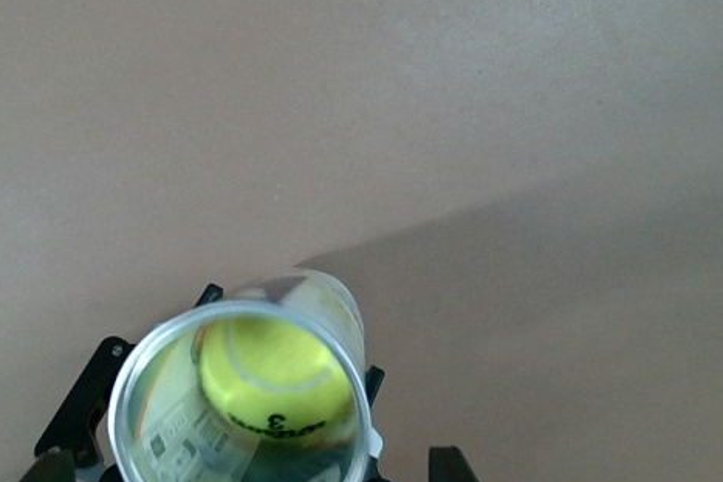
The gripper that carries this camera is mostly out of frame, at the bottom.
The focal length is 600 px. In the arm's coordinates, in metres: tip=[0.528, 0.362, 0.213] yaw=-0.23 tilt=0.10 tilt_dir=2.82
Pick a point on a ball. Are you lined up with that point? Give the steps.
Ball: pixel (274, 378)
Spot straight below the gripper: (274, 397)
Error right in the picture ≈ 0.000 m
Error up in the picture ≈ 0.006 m
Picture right, in the arm's axes = (cos(yaw), sin(yaw)) = (cos(-0.23), sin(-0.23)) = (0.974, -0.228)
Picture up, in the arm's axes = (-sin(yaw), cos(yaw)) = (0.228, 0.974)
Move = error right × picture right + error up × picture up = 0.000 × (0.974, -0.228) + 0.006 × (0.228, 0.974) = (0.001, 0.006) m
Goal = tip + move = (0.528, 0.362) + (0.001, 0.006) = (0.529, 0.368) m
Distance to move = √(0.001² + 0.006²) = 0.006 m
Lined up (within 0.02 m)? 0.006 < 0.02, so yes
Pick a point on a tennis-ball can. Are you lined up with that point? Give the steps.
Tennis-ball can: pixel (239, 417)
Spot straight below the gripper: (274, 397)
Error right in the picture ≈ -0.012 m
Error up in the picture ≈ -0.007 m
Picture right, in the arm's axes = (cos(yaw), sin(yaw)) = (cos(-0.23), sin(-0.23)) = (0.974, -0.228)
Picture up, in the arm's axes = (-sin(yaw), cos(yaw)) = (0.228, 0.974)
Move = error right × picture right + error up × picture up = -0.012 × (0.974, -0.228) + (-0.007) × (0.228, 0.974) = (-0.013, -0.004) m
Goal = tip + move = (0.528, 0.362) + (-0.013, -0.004) = (0.515, 0.358) m
Distance to move = √((-0.013)² + (-0.004)²) = 0.014 m
Lined up (within 0.02 m)? 0.014 < 0.02, so yes
